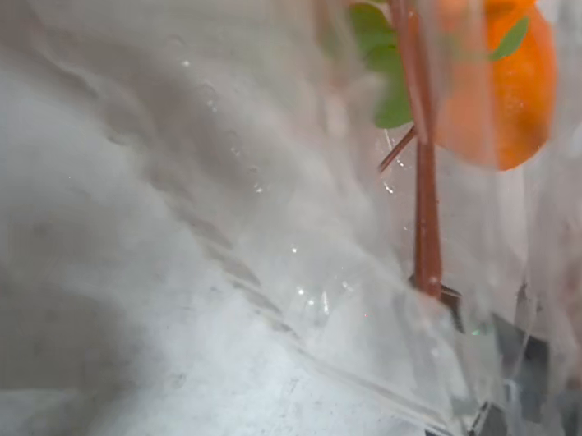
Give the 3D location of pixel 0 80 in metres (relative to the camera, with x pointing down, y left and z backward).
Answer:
(-0.017, 0.037, -0.079)

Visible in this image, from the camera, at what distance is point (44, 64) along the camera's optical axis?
0.08 m

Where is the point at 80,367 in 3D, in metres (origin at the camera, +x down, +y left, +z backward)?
(0.023, 0.034, -0.099)

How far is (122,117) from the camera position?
0.10 meters

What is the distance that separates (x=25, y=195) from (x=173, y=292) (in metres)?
0.04

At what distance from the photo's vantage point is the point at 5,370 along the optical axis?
0.09 m

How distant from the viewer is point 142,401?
0.11 m

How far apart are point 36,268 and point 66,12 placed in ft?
0.12

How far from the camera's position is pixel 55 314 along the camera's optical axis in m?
0.09

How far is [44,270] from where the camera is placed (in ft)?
0.30

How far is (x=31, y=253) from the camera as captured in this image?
8.8 centimetres

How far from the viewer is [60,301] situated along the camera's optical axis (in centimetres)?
9.4

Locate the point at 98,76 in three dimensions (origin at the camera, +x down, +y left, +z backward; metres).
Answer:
(-0.021, 0.029, -0.091)

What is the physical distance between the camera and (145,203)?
0.10 meters

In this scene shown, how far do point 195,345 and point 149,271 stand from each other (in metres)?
0.02
